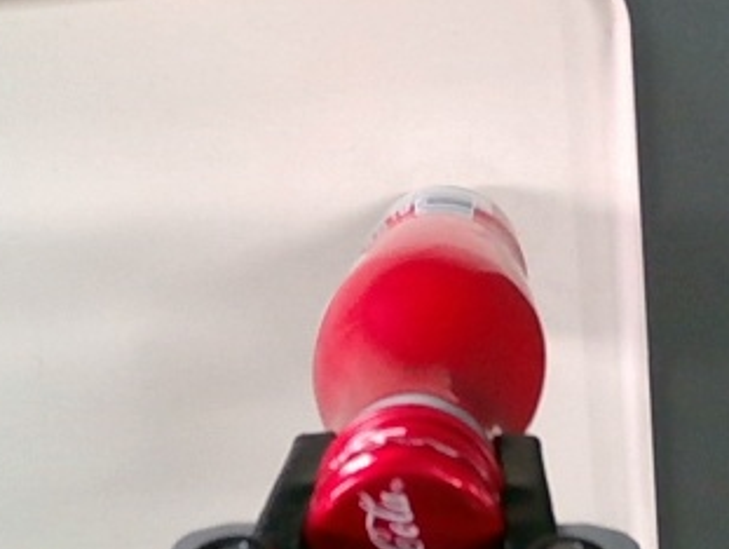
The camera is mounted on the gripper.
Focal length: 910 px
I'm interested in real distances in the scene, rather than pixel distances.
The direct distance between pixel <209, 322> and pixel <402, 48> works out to 5.0 in.
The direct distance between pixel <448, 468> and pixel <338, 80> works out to 8.5 in.
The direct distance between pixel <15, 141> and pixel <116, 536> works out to 6.3 in.
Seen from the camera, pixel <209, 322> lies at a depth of 13.9 in.
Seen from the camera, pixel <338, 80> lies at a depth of 12.6 in.
